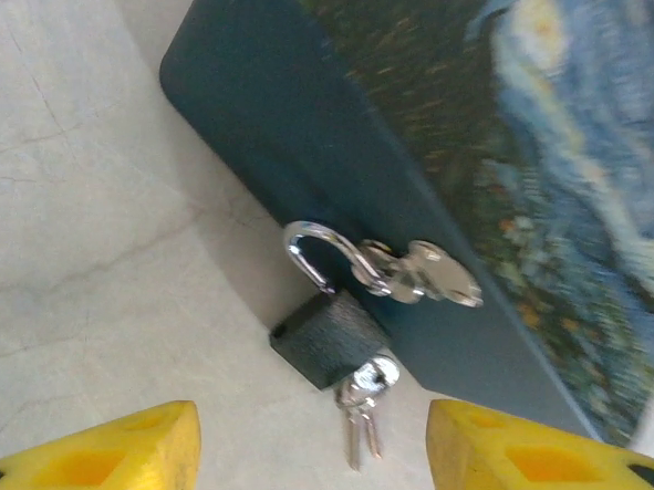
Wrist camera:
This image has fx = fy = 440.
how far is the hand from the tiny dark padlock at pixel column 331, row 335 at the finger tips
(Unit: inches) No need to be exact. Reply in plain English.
roughly 2 inches
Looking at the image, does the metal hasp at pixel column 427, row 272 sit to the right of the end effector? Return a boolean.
true
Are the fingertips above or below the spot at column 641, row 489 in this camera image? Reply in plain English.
In the camera image, the fingertips are above the spot at column 641, row 489.
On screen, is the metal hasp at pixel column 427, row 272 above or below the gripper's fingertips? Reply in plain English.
The metal hasp at pixel column 427, row 272 appears above the gripper's fingertips in the photo.
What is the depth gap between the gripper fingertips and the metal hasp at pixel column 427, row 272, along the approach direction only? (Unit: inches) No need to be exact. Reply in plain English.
It's 1 inch.
